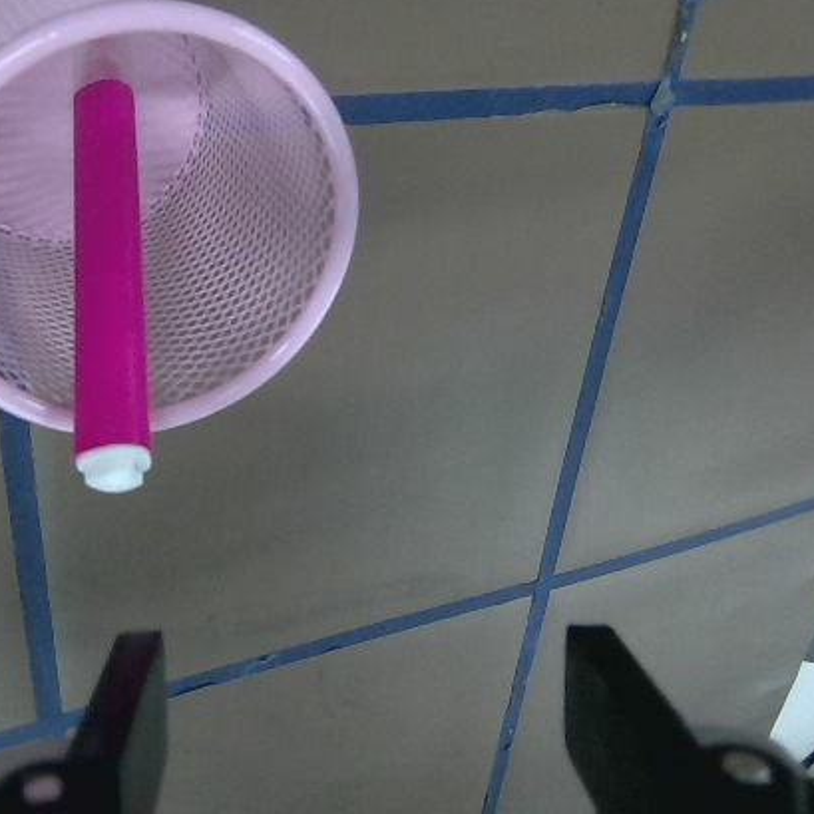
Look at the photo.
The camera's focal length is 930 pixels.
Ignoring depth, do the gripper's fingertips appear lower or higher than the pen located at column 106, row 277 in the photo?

In the photo, the gripper's fingertips appear lower than the pen located at column 106, row 277.

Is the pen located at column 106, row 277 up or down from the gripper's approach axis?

It's up in the gripper's frame.

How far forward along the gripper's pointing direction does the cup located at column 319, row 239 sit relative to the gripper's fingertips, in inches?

Still 2.1 in.

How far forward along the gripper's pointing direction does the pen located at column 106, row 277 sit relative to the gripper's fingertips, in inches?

Still 1.7 in.

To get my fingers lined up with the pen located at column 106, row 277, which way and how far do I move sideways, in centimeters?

About 5.2 cm to the left, I think.

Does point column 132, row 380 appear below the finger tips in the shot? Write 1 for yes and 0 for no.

0.

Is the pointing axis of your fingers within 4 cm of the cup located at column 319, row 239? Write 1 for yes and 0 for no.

0

